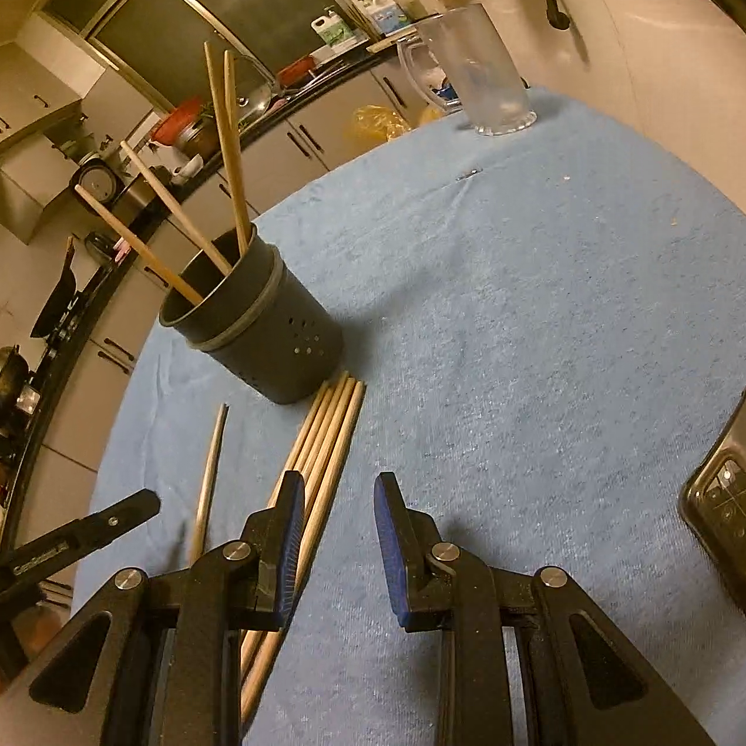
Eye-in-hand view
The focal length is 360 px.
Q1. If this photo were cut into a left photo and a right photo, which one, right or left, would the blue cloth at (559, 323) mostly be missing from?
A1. left

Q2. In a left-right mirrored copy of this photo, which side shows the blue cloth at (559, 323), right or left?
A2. left

